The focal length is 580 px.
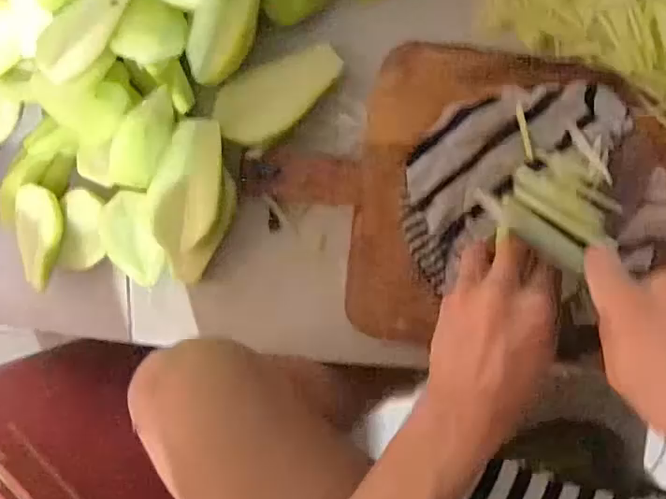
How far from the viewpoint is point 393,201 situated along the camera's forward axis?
43.5 centimetres

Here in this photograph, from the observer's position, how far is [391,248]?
43.6cm

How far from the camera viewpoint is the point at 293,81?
0.451m

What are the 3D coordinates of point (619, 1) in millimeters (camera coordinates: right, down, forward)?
(202, -195, 367)

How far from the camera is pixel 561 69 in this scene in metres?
0.391

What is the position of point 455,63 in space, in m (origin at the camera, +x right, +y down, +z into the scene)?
(0.086, -0.142, 0.415)

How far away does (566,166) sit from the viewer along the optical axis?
15.43 inches

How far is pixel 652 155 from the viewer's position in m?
0.380

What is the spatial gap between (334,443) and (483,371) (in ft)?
0.561

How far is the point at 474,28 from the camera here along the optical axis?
0.430m

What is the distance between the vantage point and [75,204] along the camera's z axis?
0.493 metres

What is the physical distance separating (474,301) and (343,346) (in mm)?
185

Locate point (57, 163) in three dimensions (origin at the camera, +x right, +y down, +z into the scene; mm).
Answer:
(-274, -82, 506)

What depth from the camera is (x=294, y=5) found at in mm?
437
